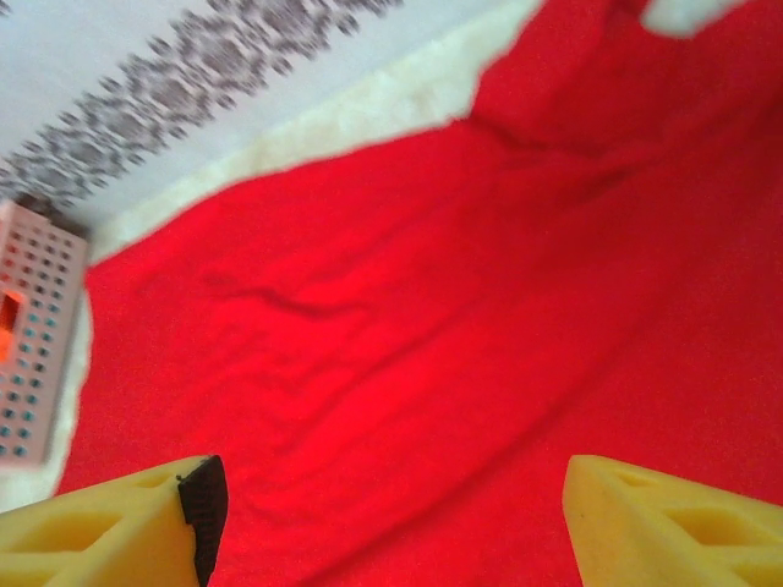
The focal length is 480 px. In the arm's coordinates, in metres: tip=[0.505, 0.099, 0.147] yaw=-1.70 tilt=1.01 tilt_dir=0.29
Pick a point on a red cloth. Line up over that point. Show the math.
Red cloth: at (398, 327)
Spot straight below the gripper: (567, 500)
Error right in the picture ≈ -0.075 m
Error up in the picture ≈ 0.089 m
Picture right, in the arm's axes = (cos(yaw), sin(yaw)) = (cos(-1.70), sin(-1.70)) = (-0.129, -0.992)
Picture up, in the arm's axes = (-sin(yaw), cos(yaw)) = (0.992, -0.129)
Move = error right × picture right + error up × picture up = -0.075 × (-0.129, -0.992) + 0.089 × (0.992, -0.129) = (0.098, 0.063) m
Target = tip + move = (0.505, 0.099) + (0.098, 0.063) = (0.603, 0.162) m
Distance to move = √(0.098² + 0.063²) = 0.117 m
Lined up before moving (within 0.02 m)? 0.117 ≥ 0.02, so no
